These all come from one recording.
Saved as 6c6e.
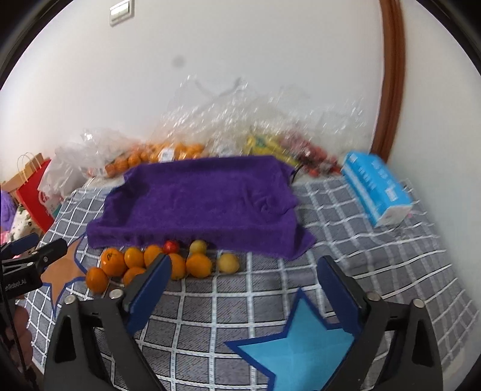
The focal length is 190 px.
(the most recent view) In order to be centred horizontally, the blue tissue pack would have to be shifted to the left.
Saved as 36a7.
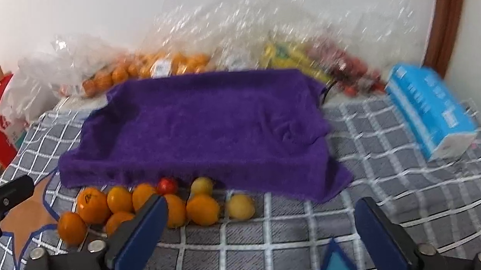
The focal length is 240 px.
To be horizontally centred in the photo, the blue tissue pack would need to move left.
